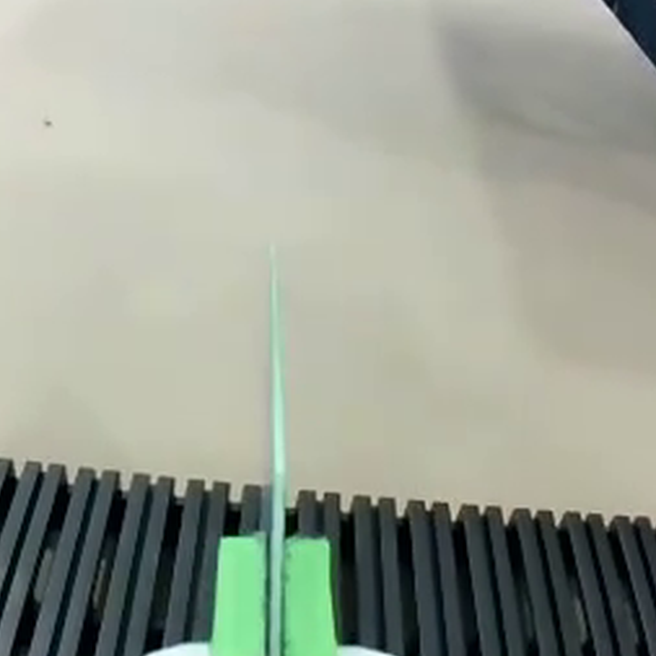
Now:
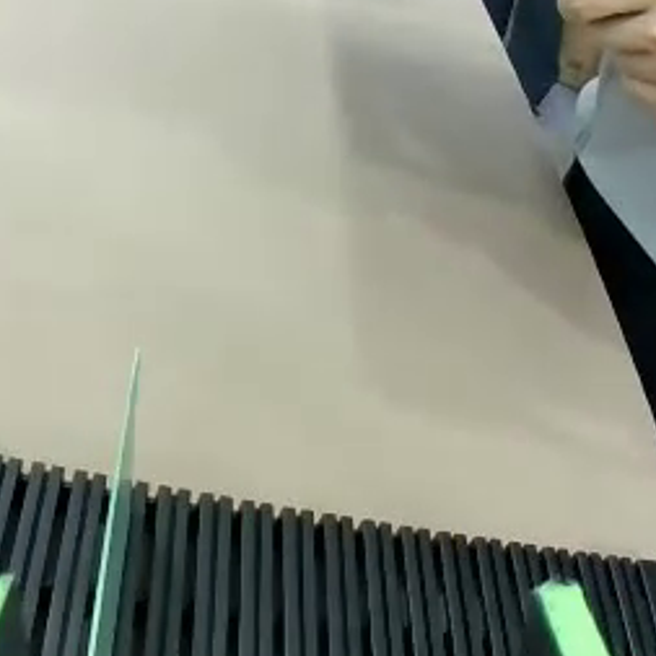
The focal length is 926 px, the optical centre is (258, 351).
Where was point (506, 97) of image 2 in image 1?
[631, 64]
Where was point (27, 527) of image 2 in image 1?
[128, 551]
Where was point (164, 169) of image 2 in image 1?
[272, 158]
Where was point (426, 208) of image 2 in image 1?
[572, 175]
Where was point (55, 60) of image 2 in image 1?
[141, 68]
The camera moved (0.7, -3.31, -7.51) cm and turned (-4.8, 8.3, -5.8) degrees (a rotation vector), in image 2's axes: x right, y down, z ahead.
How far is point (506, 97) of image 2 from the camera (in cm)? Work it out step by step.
Same point in image 1: (631, 64)
Lens distortion: too large to triangulate
Depth ≈ 73.4 cm
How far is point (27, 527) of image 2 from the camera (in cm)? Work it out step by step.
Same point in image 1: (128, 551)
Lens distortion: too large to triangulate
Depth ≈ 30.7 cm
